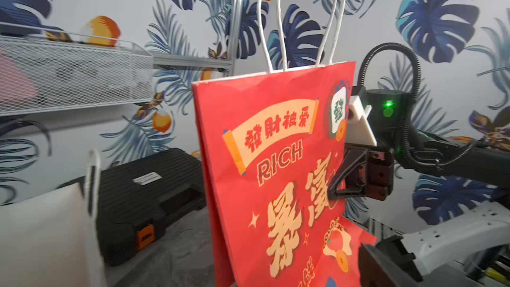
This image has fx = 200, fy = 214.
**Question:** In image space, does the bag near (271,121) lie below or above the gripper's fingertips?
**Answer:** Above

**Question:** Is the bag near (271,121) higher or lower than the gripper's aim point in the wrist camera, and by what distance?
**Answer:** Up 0.038 metres

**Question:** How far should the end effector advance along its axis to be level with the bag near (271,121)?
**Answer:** 0.063 metres

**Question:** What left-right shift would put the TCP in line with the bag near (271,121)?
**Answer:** Right 0.003 metres

